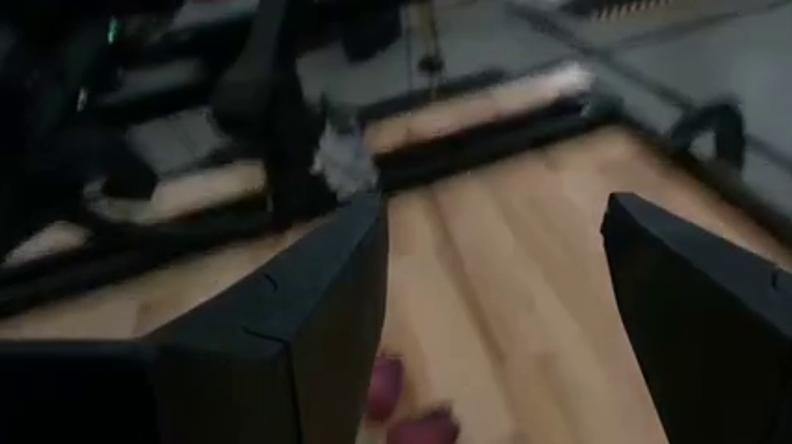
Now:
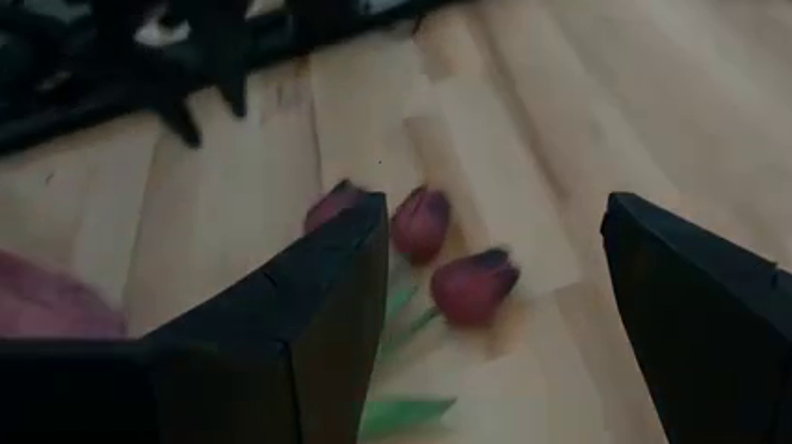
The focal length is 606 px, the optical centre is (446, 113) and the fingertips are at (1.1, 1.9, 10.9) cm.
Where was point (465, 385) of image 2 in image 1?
out of view
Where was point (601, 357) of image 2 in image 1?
out of view
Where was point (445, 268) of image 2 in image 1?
[397, 425]
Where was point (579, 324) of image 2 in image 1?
out of view
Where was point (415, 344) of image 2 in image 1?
out of view
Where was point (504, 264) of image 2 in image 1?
[447, 421]
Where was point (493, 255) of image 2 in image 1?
[436, 415]
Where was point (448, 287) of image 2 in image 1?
[401, 440]
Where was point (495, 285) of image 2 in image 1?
[439, 437]
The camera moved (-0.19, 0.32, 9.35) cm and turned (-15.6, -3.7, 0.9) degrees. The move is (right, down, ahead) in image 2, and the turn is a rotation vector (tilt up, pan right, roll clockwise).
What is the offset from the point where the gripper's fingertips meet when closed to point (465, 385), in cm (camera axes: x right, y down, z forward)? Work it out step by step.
In image 1: out of view, so can't triangulate
Estimated depth: about 28.6 cm
Right of the camera = (x - centre x) * depth / focal length = (465 - 446) * 28.6 / 606 = 0.9 cm
Down from the camera = (y - centre y) * depth / focal length = (385 - 113) * 28.6 / 606 = 12.8 cm
From the fingertips = (right, down, depth) - fingertips = (0.9, 12.8, 28.6) - (1.1, 1.9, 10.9) = (-0.2, 10.9, 17.7) cm
If I closed now, would that point be between the fingertips? no
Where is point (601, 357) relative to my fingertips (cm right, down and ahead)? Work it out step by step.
In image 1: out of view, so can't triangulate
Estimated depth: about 28.2 cm
Right of the camera = (x - centre x) * depth / focal length = (601 - 446) * 28.2 / 606 = 7.2 cm
Down from the camera = (y - centre y) * depth / focal length = (357 - 113) * 28.2 / 606 = 11.4 cm
From the fingertips = (right, down, depth) - fingertips = (7.2, 11.4, 28.2) - (1.1, 1.9, 10.9) = (6.1, 9.5, 17.3) cm
If I closed now, would that point be between the fingertips? no
